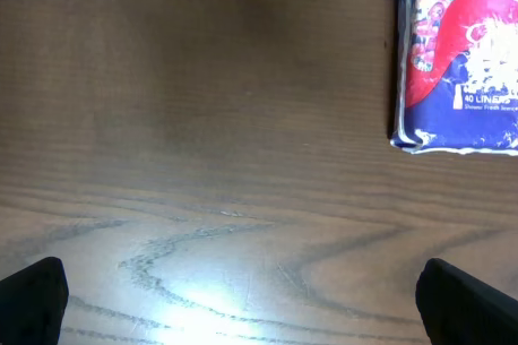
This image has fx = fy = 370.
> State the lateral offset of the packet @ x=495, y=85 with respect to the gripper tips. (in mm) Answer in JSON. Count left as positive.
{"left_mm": -166}
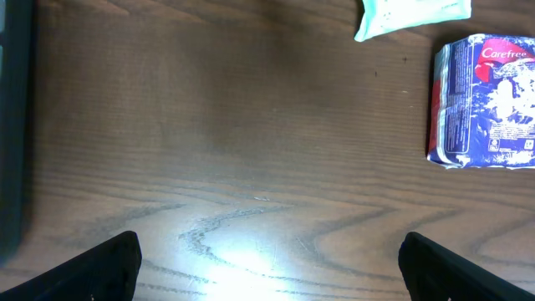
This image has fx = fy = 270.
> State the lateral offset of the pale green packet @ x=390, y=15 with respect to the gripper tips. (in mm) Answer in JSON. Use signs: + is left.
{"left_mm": -131}
